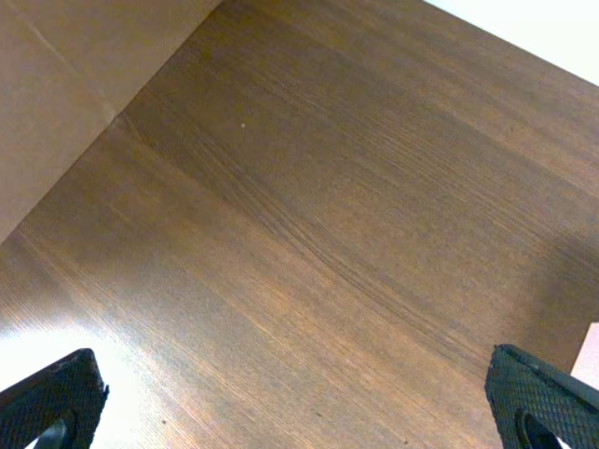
Query: I need the depth offset of the spot at x=441, y=86 relative to the spot at x=141, y=403, please. Tell me briefly.
Result: Approximately 86 mm.
Query: What is the depth value of the spot at x=176, y=386? Answer in a sentence.
Result: I'd estimate 483 mm.
Query: what depth is the spot at x=61, y=150 at
Answer in a sentence.
Result: I'd estimate 555 mm.
Query: the spot at x=36, y=419 vs the spot at x=293, y=393, which is further away
Tell me briefly.
Result: The spot at x=293, y=393, I'd say.
Query: depth of the spot at x=85, y=265
Answer in a sentence.
Result: I'd estimate 538 mm.
Query: How far are the spot at x=61, y=150 and the spot at x=85, y=265 from each other? Answer in a sentence.
Result: I'd say 162 mm.
